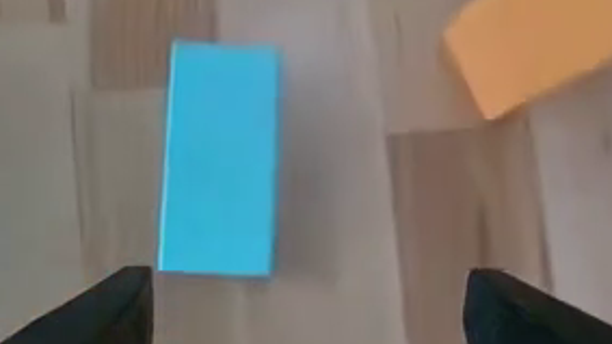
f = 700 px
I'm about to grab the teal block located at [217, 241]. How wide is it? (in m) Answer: 0.029 m
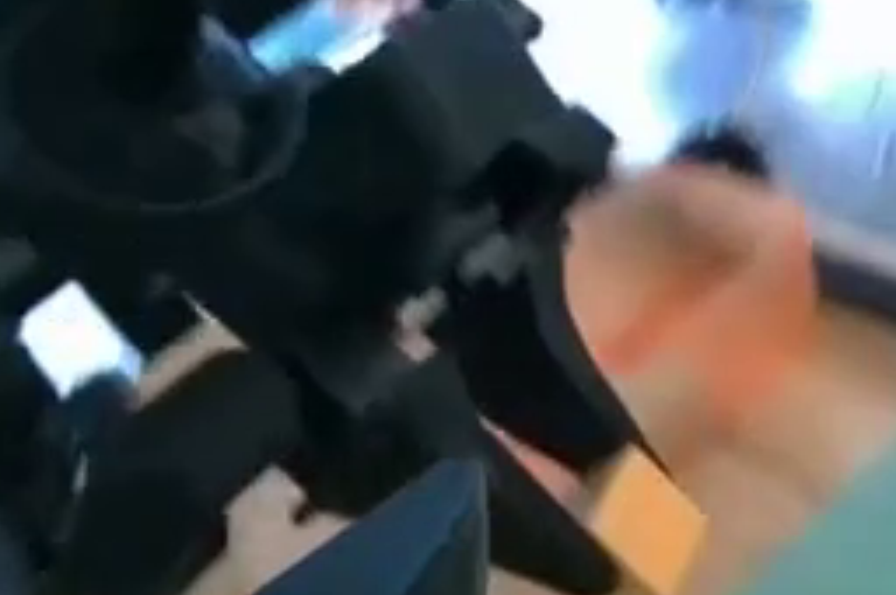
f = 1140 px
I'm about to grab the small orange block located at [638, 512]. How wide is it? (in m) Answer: 0.035 m
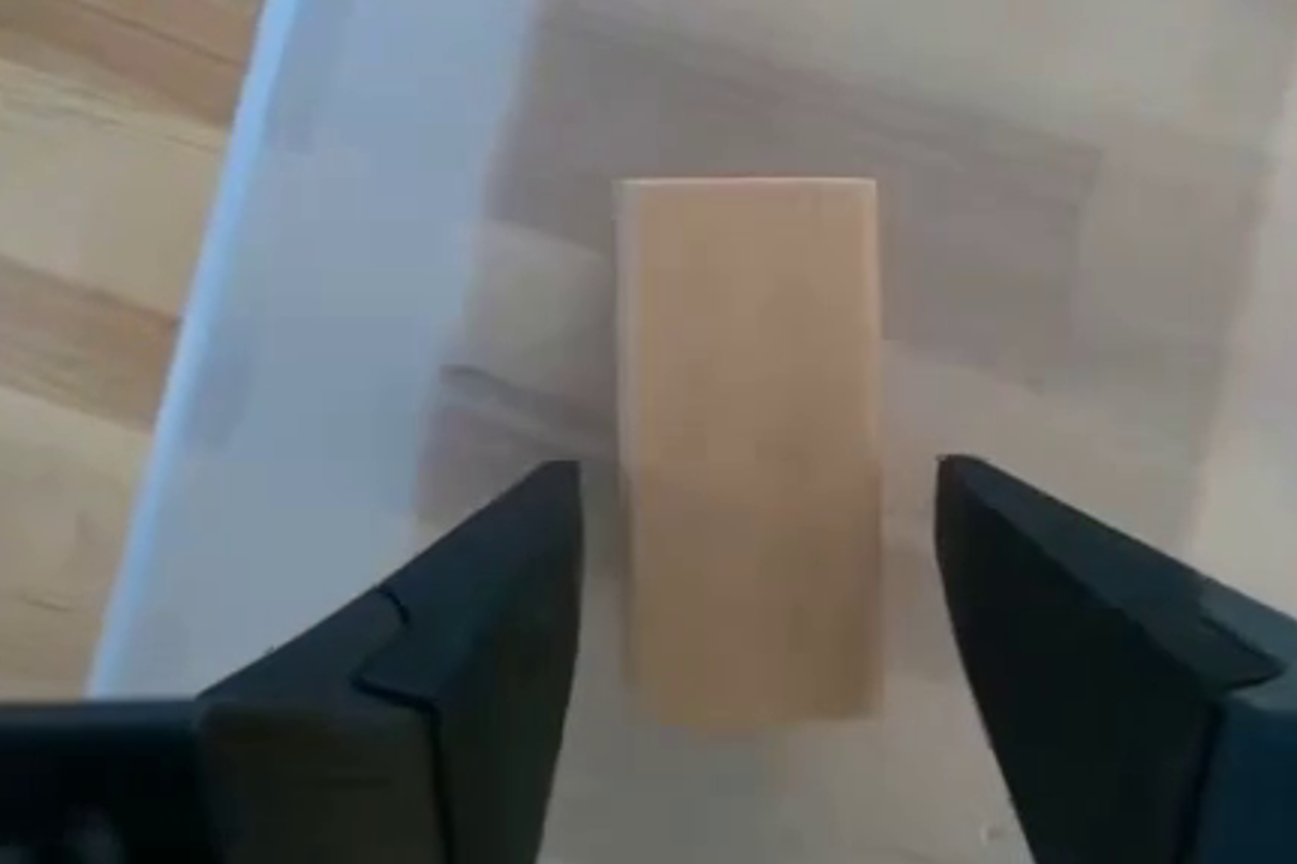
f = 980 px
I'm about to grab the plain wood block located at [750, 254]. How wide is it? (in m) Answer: 0.028 m
